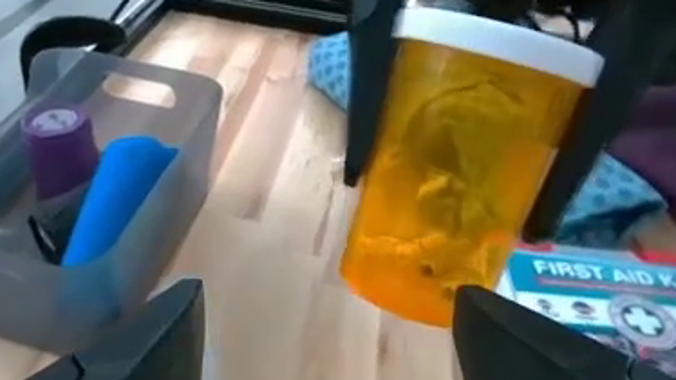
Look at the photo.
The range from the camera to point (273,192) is 44.2cm.
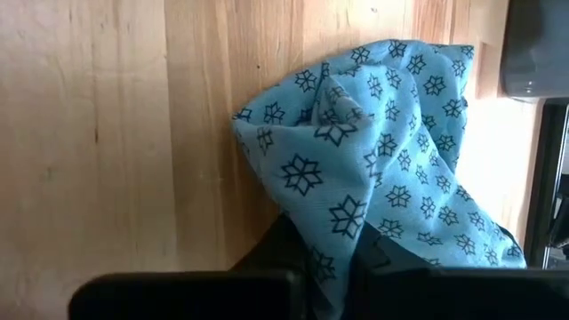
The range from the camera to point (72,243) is 8.1cm.
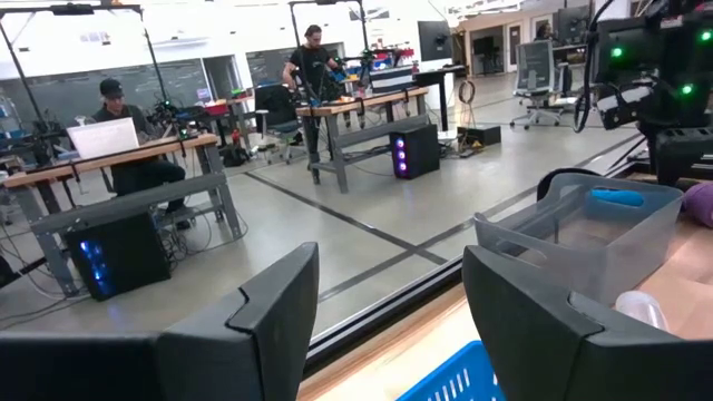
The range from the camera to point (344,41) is 462.1cm.
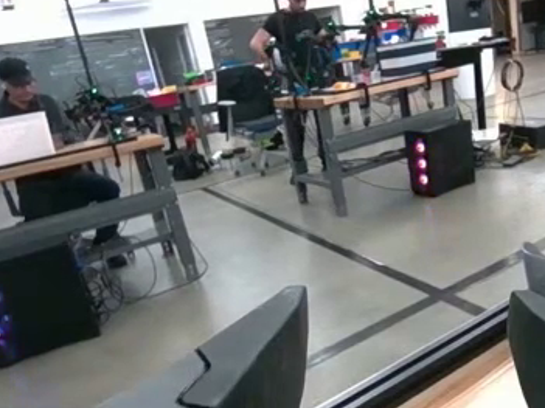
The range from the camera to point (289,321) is 8.8cm.
